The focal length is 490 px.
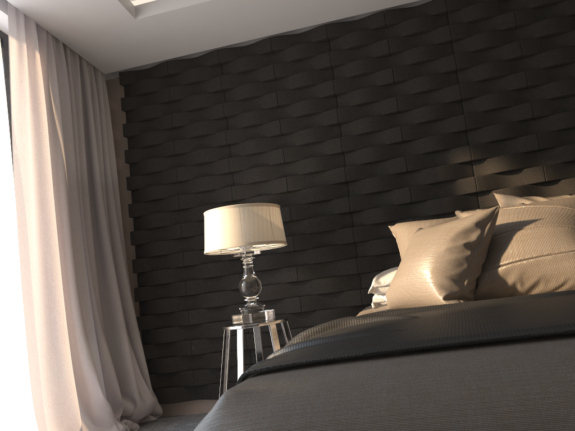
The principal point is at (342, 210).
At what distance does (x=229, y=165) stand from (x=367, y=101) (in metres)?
1.04

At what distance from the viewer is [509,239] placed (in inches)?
79.4

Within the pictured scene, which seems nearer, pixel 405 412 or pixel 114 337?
pixel 405 412

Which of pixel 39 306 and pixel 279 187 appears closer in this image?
pixel 39 306

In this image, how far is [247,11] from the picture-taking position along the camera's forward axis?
3.09 metres

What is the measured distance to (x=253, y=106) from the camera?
3442 millimetres

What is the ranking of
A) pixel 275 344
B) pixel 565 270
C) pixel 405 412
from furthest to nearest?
pixel 275 344, pixel 565 270, pixel 405 412

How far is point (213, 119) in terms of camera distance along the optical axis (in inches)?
137

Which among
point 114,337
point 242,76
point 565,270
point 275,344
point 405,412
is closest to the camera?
point 405,412

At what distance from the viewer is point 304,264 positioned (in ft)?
10.6

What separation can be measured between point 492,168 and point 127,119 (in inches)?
103

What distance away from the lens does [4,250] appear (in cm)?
247

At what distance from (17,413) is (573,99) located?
3.48 meters

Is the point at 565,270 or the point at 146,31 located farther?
the point at 146,31

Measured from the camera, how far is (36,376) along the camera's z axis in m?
2.56

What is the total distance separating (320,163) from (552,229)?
1.66m

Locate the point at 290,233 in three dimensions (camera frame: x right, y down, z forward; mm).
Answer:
(-342, 151, 3291)

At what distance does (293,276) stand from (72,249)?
1302mm

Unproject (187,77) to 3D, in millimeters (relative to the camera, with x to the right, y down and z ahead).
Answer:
(-1107, -953, 3541)

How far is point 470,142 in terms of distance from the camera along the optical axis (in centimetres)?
310

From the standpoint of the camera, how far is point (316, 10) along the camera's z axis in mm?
3182

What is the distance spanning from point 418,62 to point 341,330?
2150 millimetres

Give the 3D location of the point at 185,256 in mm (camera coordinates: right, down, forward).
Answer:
(-1074, 317, 3394)
